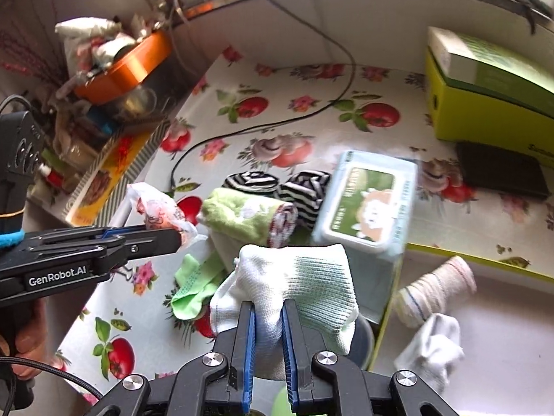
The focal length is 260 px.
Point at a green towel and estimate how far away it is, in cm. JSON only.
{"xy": [250, 218], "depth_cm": 27.3}
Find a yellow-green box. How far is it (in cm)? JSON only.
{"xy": [462, 115], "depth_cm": 24.5}
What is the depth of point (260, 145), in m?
0.409
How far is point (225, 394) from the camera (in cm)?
6.7
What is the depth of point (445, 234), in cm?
24.9
